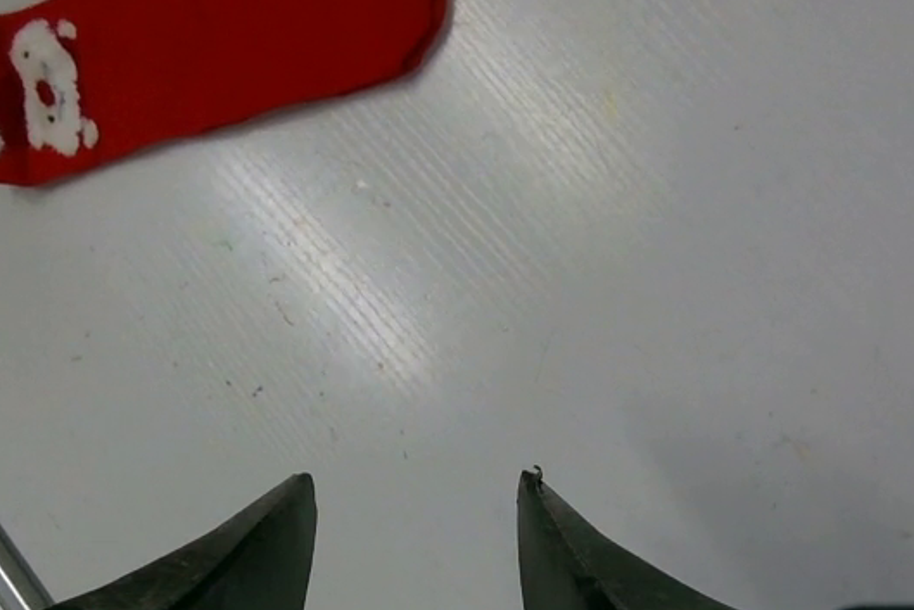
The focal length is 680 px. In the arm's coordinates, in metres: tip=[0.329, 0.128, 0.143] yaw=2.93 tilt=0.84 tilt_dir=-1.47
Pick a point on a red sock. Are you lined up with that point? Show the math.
Red sock: pixel (83, 82)
Going straight down, the gripper lands at: (533, 426)
Offset right in the image ≈ -0.212 m
Offset up in the image ≈ 0.156 m
Image right, in the arm's axes = (cos(yaw), sin(yaw)) = (cos(2.93), sin(2.93)) = (-0.978, 0.210)
Image up, in the arm's axes = (-sin(yaw), cos(yaw)) = (-0.210, -0.978)
Move = offset right × image right + offset up × image up = -0.212 × (-0.978, 0.210) + 0.156 × (-0.210, -0.978) = (0.175, -0.197) m
New position = tip + move = (0.329, 0.128) + (0.175, -0.197) = (0.504, -0.069) m
Length of the move = √(0.175² + (-0.197)²) = 0.264 m
Lined up (within 0.02 m)? 0.264 ≥ 0.02, so no
